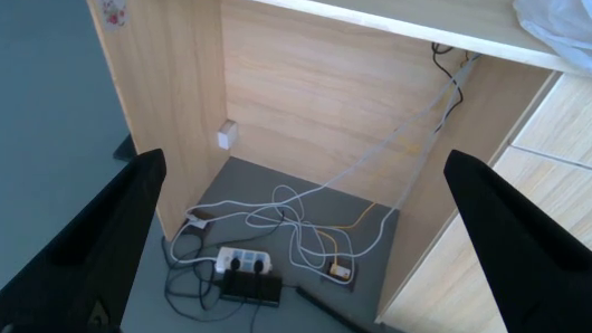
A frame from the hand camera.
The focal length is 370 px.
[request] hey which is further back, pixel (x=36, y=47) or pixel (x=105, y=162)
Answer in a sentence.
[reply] That's pixel (x=36, y=47).
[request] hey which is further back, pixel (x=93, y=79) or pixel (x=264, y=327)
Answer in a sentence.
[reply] That's pixel (x=93, y=79).
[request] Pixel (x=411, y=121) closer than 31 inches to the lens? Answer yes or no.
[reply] No
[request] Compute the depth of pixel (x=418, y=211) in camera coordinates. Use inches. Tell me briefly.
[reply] Depth: 40.6 inches.
